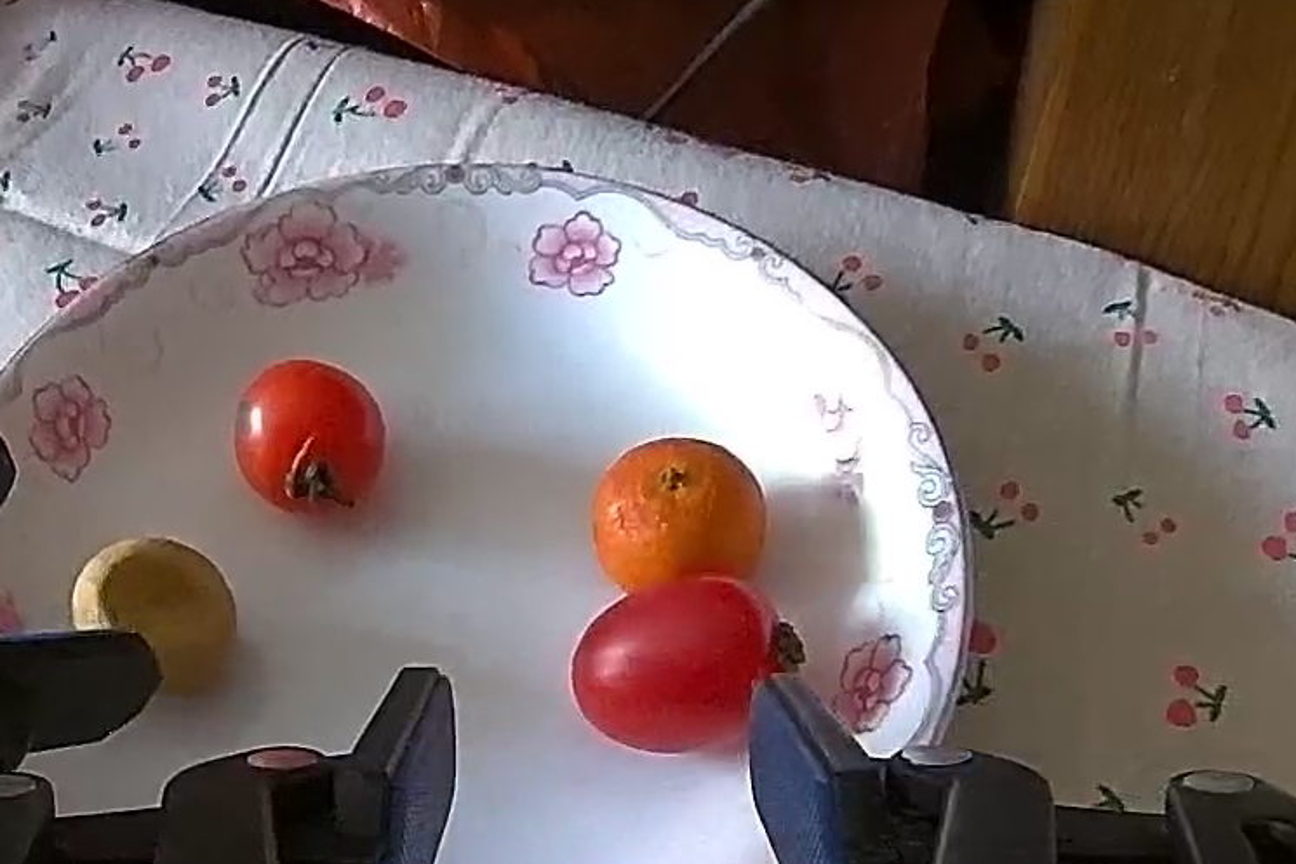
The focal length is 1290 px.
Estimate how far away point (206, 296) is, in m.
0.259
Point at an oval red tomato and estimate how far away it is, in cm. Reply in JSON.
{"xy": [672, 664], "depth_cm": 19.6}
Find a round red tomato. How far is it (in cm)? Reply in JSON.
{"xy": [307, 435], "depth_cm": 23.1}
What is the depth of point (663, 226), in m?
0.264
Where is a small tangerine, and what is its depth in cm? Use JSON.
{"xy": [675, 513], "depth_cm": 21.7}
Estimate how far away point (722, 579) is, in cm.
20.7
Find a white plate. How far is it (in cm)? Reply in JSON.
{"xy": [919, 487], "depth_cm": 21.8}
